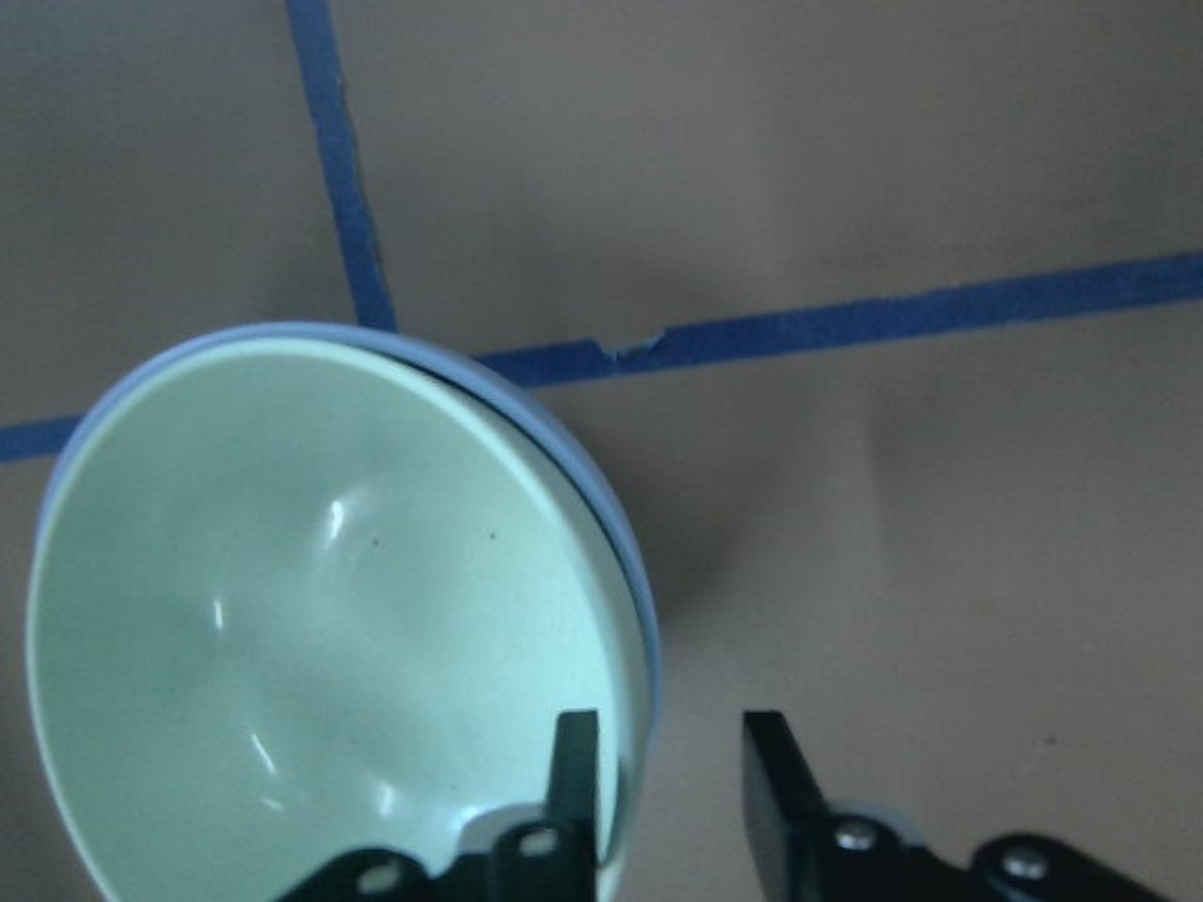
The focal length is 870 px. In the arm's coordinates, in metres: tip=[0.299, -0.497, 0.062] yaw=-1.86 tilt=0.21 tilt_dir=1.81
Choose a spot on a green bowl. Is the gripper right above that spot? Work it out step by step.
Green bowl: pixel (318, 622)
Going straight down, the gripper lands at: (698, 630)
Error right in the image ~ -0.090 m
Error up in the image ~ 0.008 m
Image right, in the arm's axes = (cos(yaw), sin(yaw)) = (cos(-1.86), sin(-1.86)) = (-0.285, -0.958)
Image up, in the arm's axes = (-sin(yaw), cos(yaw)) = (0.958, -0.285)
Move = error right * image right + error up * image up = -0.090 * (-0.285, -0.958) + 0.008 * (0.958, -0.285) = (0.033, 0.084) m
New position = tip + move = (0.299, -0.497) + (0.033, 0.084) = (0.332, -0.413) m
Length of the move = sqrt(0.033**2 + 0.084**2) = 0.090 m
Lined up (within 0.02 m)? 0.090 >= 0.02, so no
